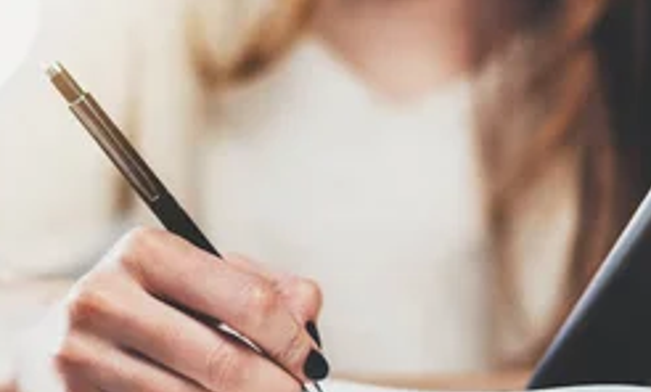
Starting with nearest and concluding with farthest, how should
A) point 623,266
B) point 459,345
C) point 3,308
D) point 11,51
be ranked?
point 623,266 → point 3,308 → point 459,345 → point 11,51

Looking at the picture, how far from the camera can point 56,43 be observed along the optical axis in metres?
1.28

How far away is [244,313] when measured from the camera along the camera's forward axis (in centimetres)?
50

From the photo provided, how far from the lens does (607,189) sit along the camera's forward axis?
48.7 inches

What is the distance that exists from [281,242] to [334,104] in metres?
0.14

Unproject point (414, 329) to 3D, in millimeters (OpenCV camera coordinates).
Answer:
(85, 127, 1226)

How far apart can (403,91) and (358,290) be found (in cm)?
20

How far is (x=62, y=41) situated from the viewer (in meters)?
1.28

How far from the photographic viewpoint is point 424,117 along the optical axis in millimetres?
1269

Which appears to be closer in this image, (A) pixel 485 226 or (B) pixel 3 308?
(B) pixel 3 308

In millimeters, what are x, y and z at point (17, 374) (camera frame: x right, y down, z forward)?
(-148, 86, 625)

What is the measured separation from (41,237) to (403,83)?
0.38m

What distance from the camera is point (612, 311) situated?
0.56m

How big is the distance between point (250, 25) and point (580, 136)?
347mm

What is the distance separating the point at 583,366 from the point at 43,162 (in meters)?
0.72

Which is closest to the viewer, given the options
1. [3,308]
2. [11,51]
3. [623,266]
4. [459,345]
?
[623,266]

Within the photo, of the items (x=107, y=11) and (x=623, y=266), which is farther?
(x=107, y=11)

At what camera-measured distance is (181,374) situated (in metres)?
0.51

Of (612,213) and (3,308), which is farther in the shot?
(612,213)

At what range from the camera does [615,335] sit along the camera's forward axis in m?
0.57

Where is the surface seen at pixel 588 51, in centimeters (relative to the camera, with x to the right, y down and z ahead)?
(26, -14, 128)

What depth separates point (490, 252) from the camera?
4.04 feet

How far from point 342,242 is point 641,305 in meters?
0.69
